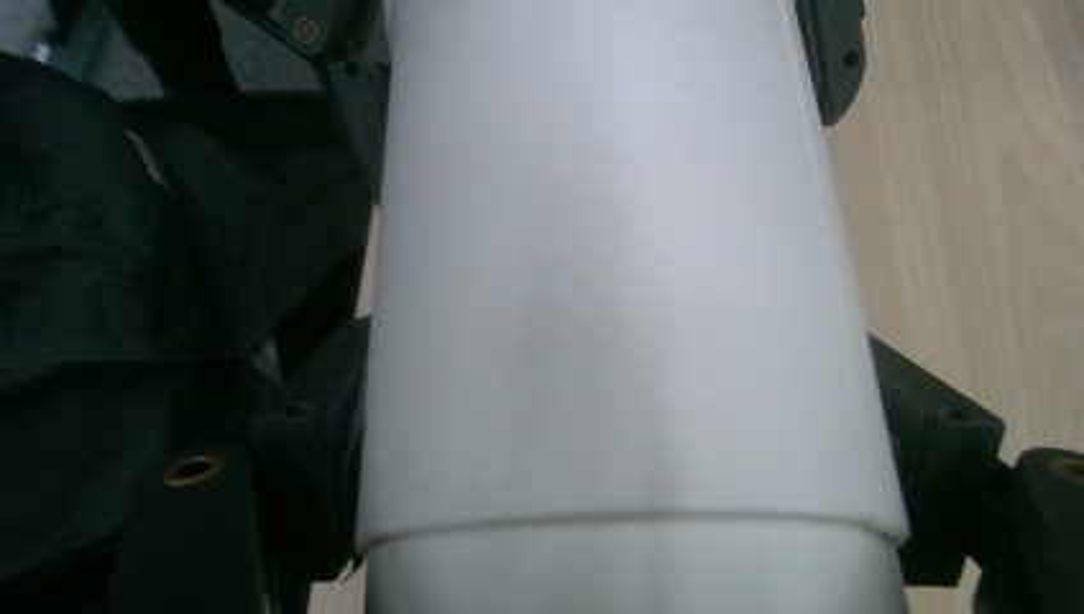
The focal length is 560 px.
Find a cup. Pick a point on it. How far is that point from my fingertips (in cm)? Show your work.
Where the fingertips would meet: at (584, 339), depth ≈ 11.2 cm
Cup: at (614, 318), depth ≈ 5.9 cm
Forward = object depth − fingertip depth = 5.9 − 11.2 = -5.3 cm
Right of the fingertips ≈ -0.1 cm
Down from the fingertips ≈ -0.5 cm
Straight-line distance = √(forward² + right² + down²) = √((-5.3)² + (-0.1)² + (-0.5)²) = 5.3 cm
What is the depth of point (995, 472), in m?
0.067
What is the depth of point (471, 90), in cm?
7.0
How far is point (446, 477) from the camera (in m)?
0.058
